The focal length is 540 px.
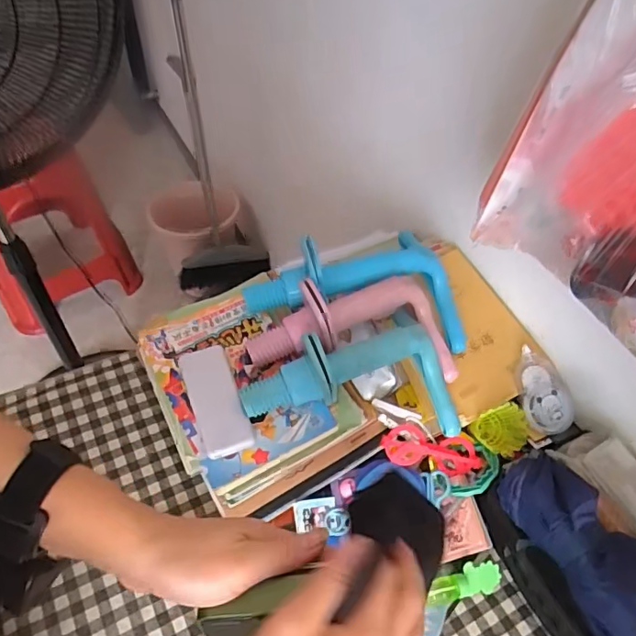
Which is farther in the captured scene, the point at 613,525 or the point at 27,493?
the point at 613,525

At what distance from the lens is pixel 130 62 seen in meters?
2.078

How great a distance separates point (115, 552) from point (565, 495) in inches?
16.01

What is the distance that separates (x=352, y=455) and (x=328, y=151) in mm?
1340

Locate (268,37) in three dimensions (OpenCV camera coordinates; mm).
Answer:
(-111, -645, 1317)

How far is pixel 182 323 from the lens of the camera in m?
0.644

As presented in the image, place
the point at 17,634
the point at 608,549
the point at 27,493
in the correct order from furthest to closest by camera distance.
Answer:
1. the point at 17,634
2. the point at 608,549
3. the point at 27,493

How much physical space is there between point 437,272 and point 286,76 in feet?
3.275

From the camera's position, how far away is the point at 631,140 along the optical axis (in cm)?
36.3

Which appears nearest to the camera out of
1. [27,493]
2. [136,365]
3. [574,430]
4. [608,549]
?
[27,493]

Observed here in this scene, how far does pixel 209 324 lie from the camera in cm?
64.5

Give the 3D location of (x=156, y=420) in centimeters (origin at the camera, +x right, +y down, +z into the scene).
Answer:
(-20.1, 13.0, 67.5)

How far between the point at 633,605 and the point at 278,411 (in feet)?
1.226

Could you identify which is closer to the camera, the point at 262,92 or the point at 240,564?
the point at 240,564

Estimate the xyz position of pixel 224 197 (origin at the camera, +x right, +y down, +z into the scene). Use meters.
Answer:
(-0.247, -0.316, 1.491)

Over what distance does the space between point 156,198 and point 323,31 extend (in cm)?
72.1

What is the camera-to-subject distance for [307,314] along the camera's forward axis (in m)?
0.592

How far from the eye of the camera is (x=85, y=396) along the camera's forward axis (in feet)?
2.282

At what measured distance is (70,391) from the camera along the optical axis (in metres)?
0.701

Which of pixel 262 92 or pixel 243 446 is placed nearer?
pixel 243 446

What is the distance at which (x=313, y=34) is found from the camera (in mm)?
1291

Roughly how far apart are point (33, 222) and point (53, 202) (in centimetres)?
14.8

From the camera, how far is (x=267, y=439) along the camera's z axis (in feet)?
1.826
